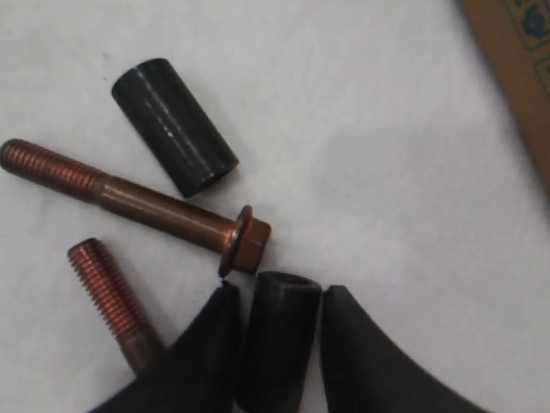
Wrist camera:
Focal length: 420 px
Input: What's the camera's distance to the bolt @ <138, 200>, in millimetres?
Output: approx. 109 millimetres
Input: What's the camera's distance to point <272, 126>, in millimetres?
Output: approx. 123 millimetres
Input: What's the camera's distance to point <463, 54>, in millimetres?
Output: approx. 129 millimetres
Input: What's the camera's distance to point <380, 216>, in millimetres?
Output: approx. 126 millimetres
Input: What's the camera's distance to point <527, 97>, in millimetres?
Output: approx. 118 millimetres
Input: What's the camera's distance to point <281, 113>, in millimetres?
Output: approx. 124 millimetres
